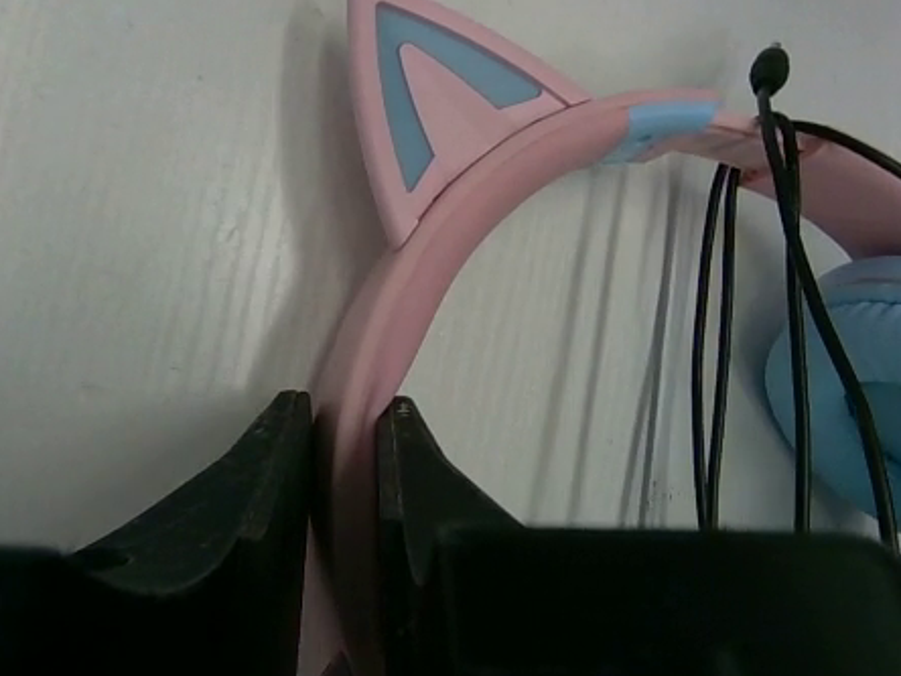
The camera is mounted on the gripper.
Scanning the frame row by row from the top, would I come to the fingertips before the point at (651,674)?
yes

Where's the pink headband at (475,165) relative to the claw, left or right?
right

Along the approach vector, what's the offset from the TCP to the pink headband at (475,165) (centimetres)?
roughly 2.9 centimetres

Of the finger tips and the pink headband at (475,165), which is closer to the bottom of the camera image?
the finger tips

